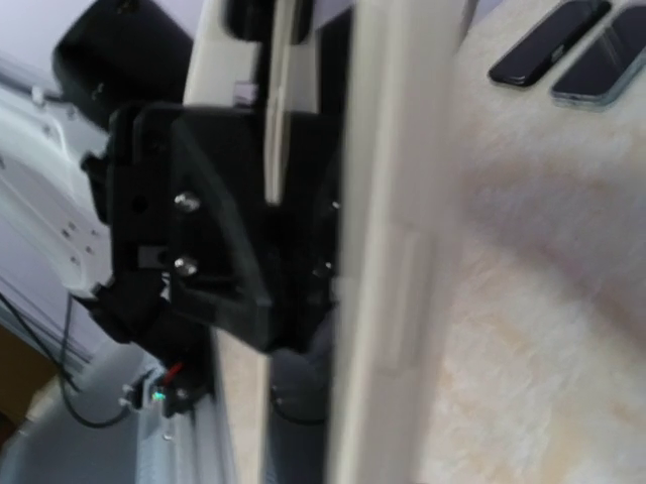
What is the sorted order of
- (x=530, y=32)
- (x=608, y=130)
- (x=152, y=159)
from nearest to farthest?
(x=152, y=159), (x=608, y=130), (x=530, y=32)

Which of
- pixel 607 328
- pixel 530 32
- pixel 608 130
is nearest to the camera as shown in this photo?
pixel 607 328

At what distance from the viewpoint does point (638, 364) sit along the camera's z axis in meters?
0.246

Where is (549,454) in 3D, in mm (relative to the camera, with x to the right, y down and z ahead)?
(123, 112, 248)

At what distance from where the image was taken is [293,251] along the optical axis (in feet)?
0.375

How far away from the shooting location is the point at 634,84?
38.9cm

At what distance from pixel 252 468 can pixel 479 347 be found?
20.4 cm

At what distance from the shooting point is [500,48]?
1.952 feet

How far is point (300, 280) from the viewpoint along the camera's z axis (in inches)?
4.25

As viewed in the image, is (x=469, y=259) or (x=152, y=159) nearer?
(x=152, y=159)

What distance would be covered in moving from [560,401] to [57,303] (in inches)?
29.53

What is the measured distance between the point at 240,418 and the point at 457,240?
0.806 feet

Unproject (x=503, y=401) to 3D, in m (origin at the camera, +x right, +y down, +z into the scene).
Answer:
(0.110, 0.095, 0.289)

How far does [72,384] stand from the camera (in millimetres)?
765

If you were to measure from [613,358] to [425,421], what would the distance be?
12.2 centimetres

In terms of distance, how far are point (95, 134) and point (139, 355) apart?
1.528 feet

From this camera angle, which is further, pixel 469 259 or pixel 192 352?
pixel 192 352

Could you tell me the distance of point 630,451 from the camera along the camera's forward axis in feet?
0.720

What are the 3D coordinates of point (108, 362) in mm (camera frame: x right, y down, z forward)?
(-322, 185, 748)

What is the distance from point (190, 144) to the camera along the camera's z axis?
0.137 metres

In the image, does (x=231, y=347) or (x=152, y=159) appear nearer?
(x=152, y=159)

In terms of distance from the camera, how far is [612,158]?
35.5cm
